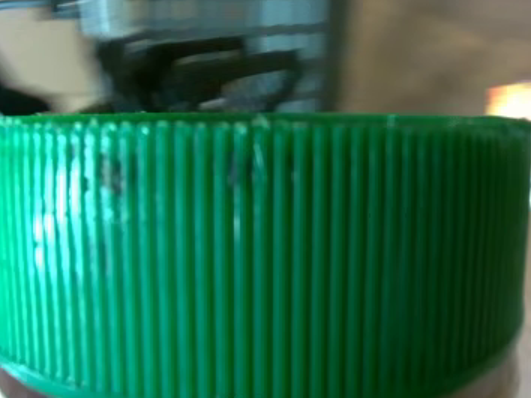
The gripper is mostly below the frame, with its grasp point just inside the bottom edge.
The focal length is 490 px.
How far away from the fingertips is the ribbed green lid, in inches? 2.0
